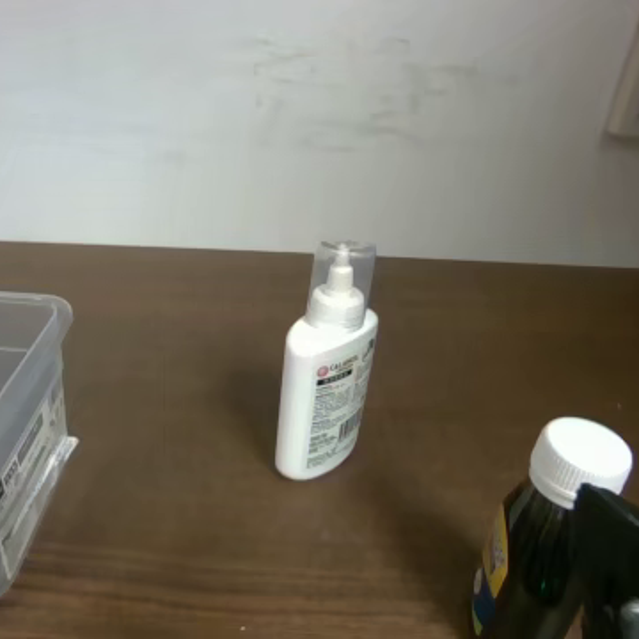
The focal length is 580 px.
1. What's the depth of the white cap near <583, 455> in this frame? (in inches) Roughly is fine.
About 8 in
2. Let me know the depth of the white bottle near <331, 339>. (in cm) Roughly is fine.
About 29 cm
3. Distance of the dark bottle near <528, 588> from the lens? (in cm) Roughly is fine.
About 22 cm
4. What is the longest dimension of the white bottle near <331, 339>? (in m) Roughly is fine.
About 0.13 m
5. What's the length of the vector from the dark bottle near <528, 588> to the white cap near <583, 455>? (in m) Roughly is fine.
About 0.06 m
